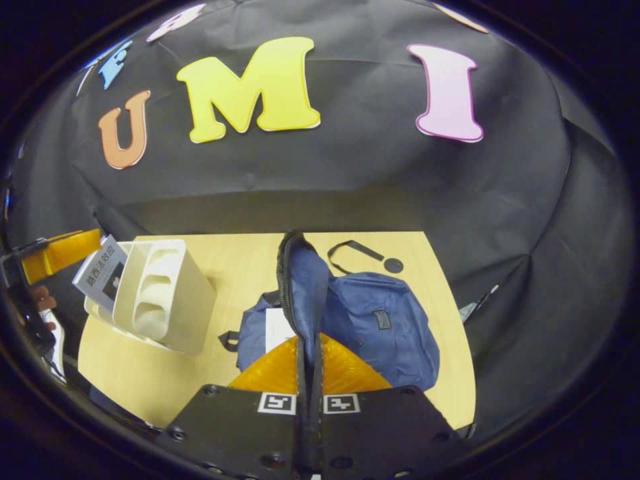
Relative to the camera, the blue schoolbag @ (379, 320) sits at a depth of 434 mm.
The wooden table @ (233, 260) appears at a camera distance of 655 mm.
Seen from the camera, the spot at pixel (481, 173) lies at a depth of 498 mm.
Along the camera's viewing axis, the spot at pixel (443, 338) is 418 mm out.
